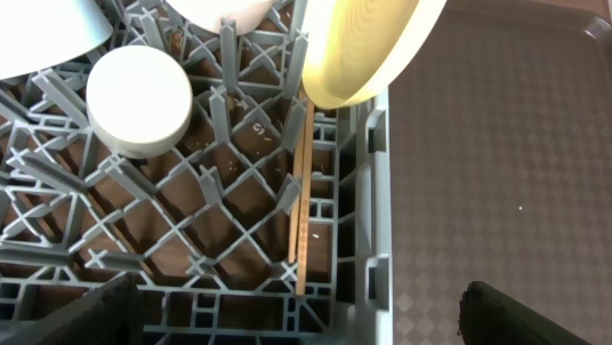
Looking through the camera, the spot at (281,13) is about 14.1 inches away.
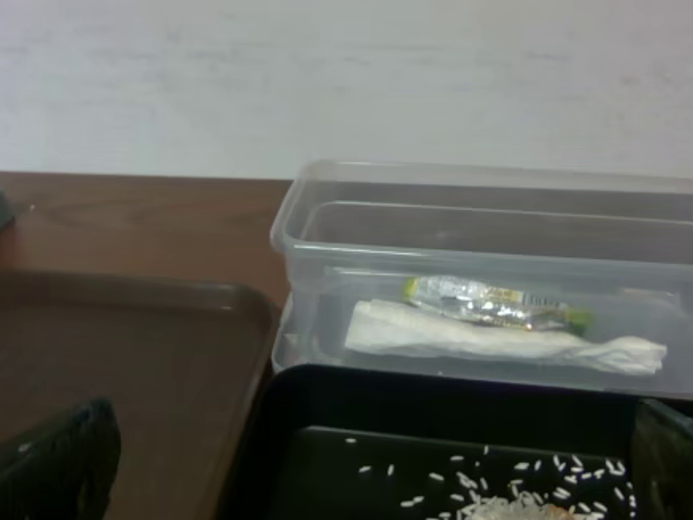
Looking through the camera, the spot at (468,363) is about 12.9 inches away.
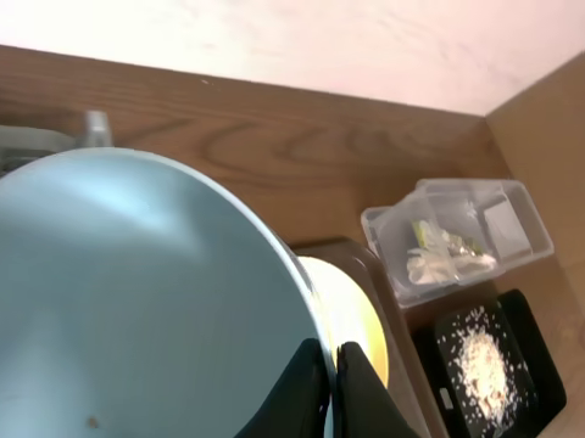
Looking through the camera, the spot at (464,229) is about 26.4 inches away.
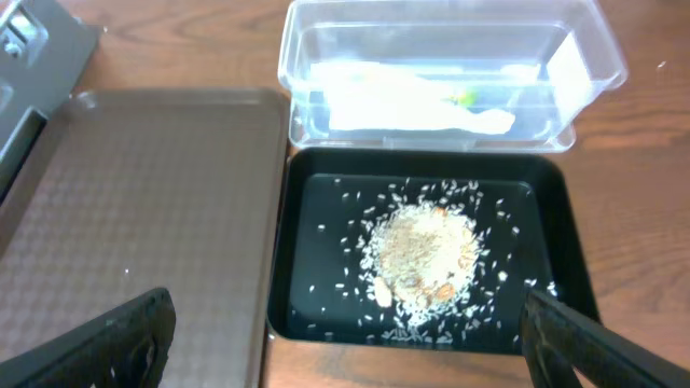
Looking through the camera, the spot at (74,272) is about 13.7 inches away.
